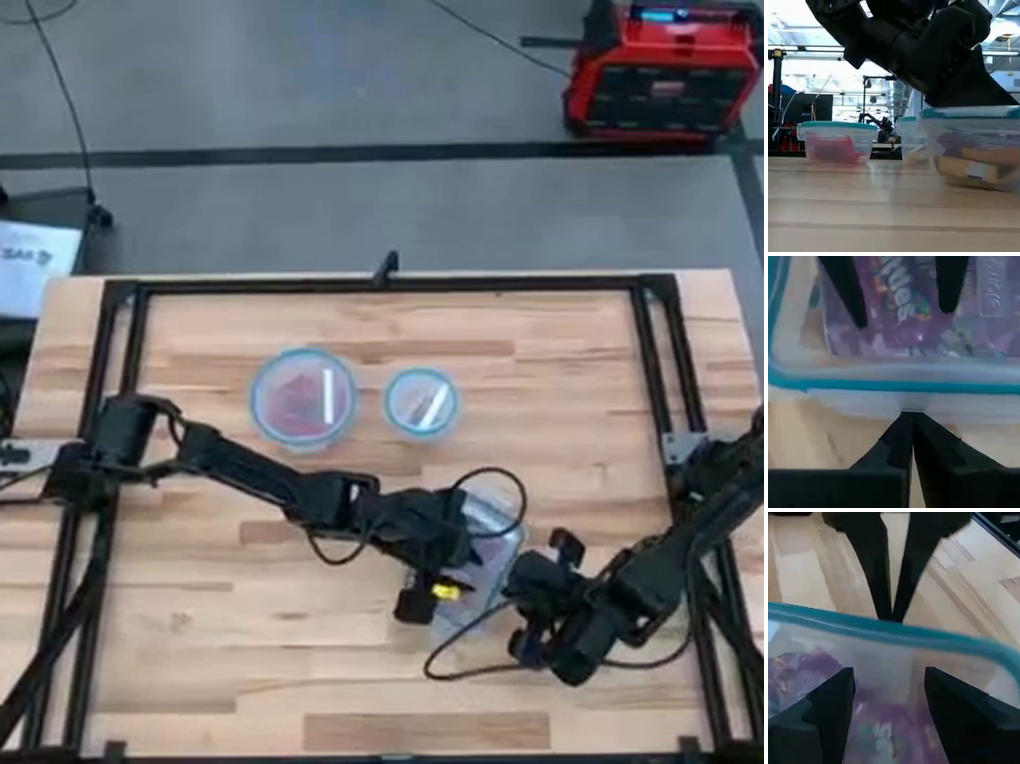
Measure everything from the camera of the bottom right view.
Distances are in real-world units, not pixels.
Straight-line distance, point column 969, row 696 to point column 835, row 580? Use a full sentence.

A straight line from point column 969, row 696 to point column 835, row 580 would be 14.8 centimeters long.

Straight-line distance, point column 941, row 676 to point column 875, row 573? Use a full sentence.

A straight line from point column 941, row 676 to point column 875, row 573 would be 6.1 centimeters long.

Straight-line distance, point column 952, row 711 to point column 843, row 710? Use a full sentence.

A straight line from point column 952, row 711 to point column 843, row 710 would be 3.9 centimeters long.

checking depth order, point column 997, row 539 or point column 835, row 580 nearer the camera? Use a full sentence.

Looking at point column 997, row 539 and point column 835, row 580, what sits nearer the lens is point column 835, row 580.

Tell me the depth offset from point column 843, row 710 to point column 875, row 573. Use a full sentence.

The depth of point column 875, row 573 exceeds that of point column 843, row 710 by 3.7 centimeters.

Is point column 969, row 696 less than 20 centimeters away from where the picture was taken?

yes

From this vantage point, how far off is point column 952, row 711? Use a full sentence.

In camera coordinates, point column 952, row 711 has a depth of 8.2 centimeters.

How far away does point column 941, row 676 sit from the point where this was shot? Use a full sentence.

From the look of it, point column 941, row 676 is 9.6 centimeters from the camera.

